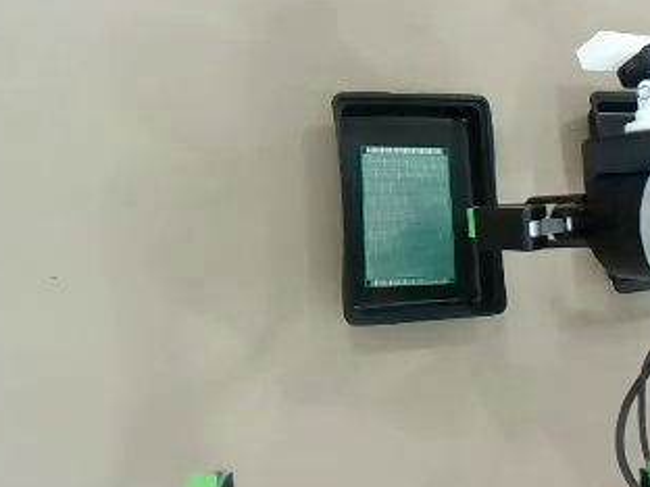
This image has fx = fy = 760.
Q1. How far is pixel 603,427 from pixel 338,336 in centimetres? Roughly is fine.
A1. 27

Q2. is pixel 586,200 nearer to camera compared to pixel 563,34
A2. yes

Q3. Report the depth value at pixel 94,277. Report lengths in centimetres. Roughly is fine.
A3. 59

